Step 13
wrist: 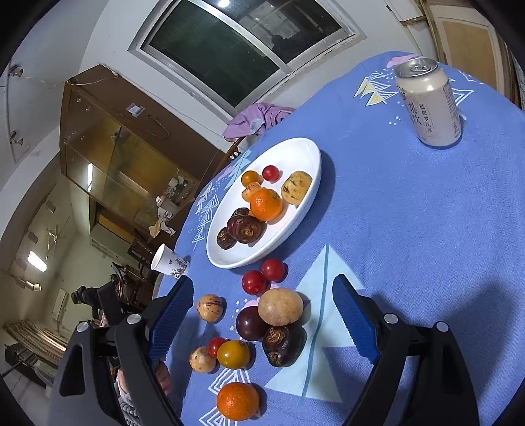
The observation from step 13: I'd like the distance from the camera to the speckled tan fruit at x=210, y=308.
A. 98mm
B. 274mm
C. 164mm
B. 274mm
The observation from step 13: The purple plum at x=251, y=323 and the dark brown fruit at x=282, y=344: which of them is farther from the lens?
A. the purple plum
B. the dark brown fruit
A. the purple plum
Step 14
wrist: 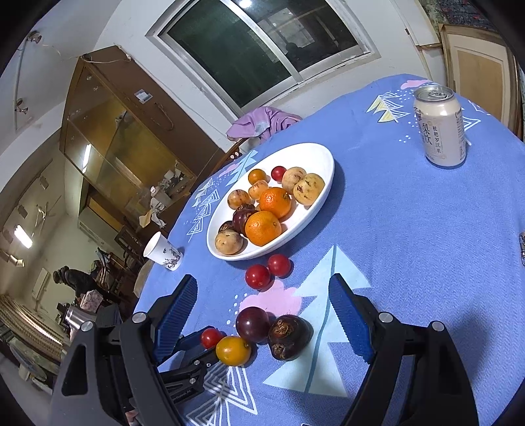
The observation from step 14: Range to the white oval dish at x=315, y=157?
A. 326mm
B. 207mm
A. 326mm
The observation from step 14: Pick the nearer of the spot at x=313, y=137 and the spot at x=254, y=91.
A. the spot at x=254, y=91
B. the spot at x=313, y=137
B. the spot at x=313, y=137
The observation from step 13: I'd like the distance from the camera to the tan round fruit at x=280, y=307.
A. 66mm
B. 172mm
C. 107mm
B. 172mm
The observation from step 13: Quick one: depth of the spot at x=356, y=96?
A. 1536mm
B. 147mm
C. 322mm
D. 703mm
C. 322mm
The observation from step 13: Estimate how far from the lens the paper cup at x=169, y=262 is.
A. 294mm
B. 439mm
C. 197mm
B. 439mm
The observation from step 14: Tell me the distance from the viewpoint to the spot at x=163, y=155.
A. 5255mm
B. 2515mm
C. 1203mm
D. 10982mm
C. 1203mm
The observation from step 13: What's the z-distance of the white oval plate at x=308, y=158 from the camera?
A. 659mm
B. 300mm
B. 300mm
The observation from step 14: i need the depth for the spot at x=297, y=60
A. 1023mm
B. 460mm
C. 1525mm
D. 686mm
A. 1023mm
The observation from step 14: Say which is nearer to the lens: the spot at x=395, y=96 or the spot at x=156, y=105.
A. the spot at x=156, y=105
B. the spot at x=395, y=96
B. the spot at x=395, y=96
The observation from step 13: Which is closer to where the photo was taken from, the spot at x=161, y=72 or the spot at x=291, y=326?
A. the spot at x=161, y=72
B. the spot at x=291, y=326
B. the spot at x=291, y=326
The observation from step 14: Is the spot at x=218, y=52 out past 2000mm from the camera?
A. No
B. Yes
A. No
